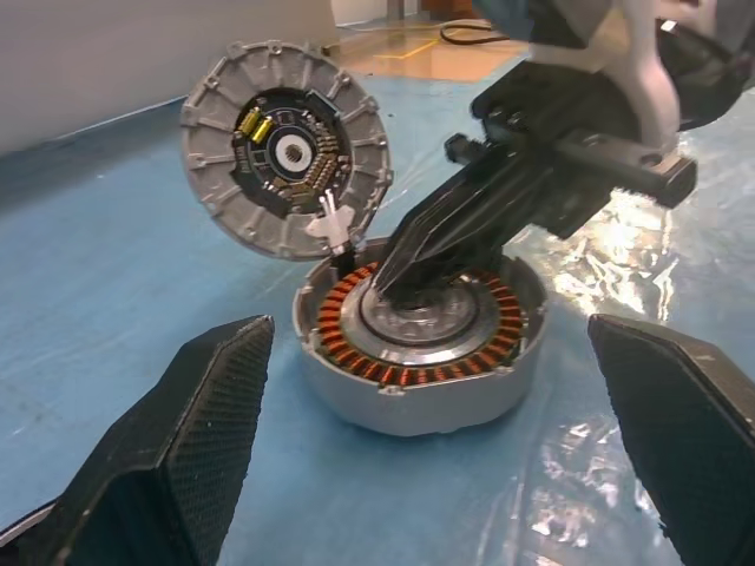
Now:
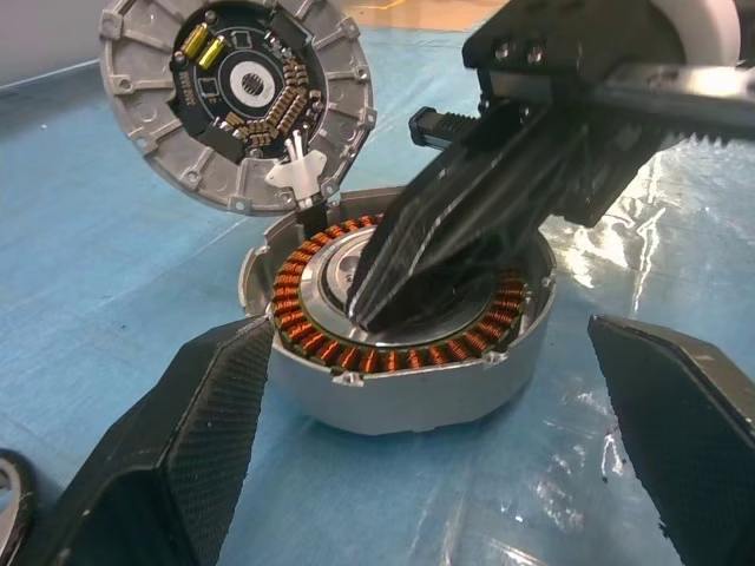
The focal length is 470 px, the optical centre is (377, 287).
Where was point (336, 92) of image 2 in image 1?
[361, 156]
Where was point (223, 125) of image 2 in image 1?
[271, 188]
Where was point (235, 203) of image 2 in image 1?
[282, 251]
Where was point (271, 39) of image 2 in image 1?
[308, 116]
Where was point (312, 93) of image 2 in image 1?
[340, 158]
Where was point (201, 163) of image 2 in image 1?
[255, 220]
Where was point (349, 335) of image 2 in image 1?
[384, 355]
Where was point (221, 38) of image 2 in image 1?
[269, 117]
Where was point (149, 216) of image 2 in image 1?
[186, 257]
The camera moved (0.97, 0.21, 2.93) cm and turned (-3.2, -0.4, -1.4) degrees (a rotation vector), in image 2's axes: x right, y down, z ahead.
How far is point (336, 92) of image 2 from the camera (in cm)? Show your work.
Match in image 1: (361, 156)
Lens distortion: small
Without the rotation = (361, 156) rotated by (3.2, 0.4, 1.4) degrees = (368, 127)
Disparity in y = 127 - 92 = 35 px
Pixels from centre = 127 - 287 = -160 px
Depth = (focal length × move down - pixels from centre × move ahead) / disparity = (470 × 0.21 - (-160) × 2.93) / 35 = (98.7 - (-468.8)) / 35 = 567.5 / 35 = 16.2 cm
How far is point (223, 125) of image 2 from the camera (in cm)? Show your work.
Match in image 1: (271, 188)
Lens distortion: small
Without the rotation = (271, 188) rotated by (3.2, 0.4, 1.4) degrees = (276, 158)
Disparity in x = 276 - 223 = 53 px
Pixels from centre = 276 - 377 = -101 px
Depth = (focal length × move right - pixels from centre × move ahead) / disparity = (470 × 0.97 - (-101) × 2.93) / 53 = (455.9 - (-295.93)) / 53 = 751.83 / 53 = 14.2 cm
